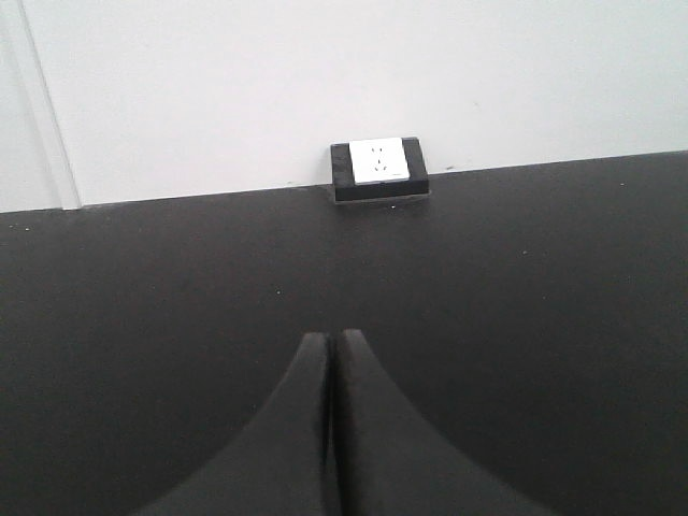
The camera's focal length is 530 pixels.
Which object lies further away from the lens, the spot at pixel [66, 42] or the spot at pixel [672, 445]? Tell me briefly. The spot at pixel [66, 42] is the farther one.
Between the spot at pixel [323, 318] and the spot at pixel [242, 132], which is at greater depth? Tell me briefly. The spot at pixel [242, 132], by depth.
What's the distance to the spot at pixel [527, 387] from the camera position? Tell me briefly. Around 42.4 cm.
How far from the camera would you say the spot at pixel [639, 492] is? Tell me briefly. Approximately 33.3 cm.
